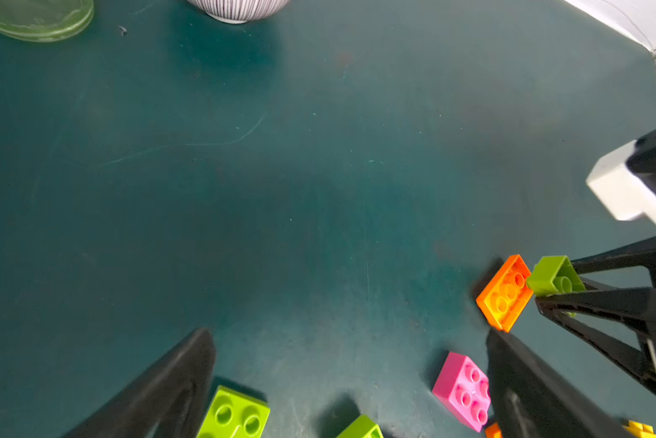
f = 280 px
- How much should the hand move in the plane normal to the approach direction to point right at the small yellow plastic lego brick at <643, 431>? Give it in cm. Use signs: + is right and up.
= [+26.9, -21.6]
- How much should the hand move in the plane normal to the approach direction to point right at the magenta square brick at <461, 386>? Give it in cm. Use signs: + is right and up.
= [+7.6, -11.4]
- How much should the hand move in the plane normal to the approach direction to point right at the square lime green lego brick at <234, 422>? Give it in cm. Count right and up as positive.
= [-6.3, -8.4]
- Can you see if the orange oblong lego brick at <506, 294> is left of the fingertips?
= nope
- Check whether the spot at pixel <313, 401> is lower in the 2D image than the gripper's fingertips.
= yep
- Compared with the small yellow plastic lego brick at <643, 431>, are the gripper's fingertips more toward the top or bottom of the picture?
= top
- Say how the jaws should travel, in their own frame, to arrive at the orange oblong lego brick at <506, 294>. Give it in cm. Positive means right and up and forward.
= [+13.1, -9.6, +11.3]
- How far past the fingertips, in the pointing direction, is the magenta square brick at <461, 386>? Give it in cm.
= 5.4
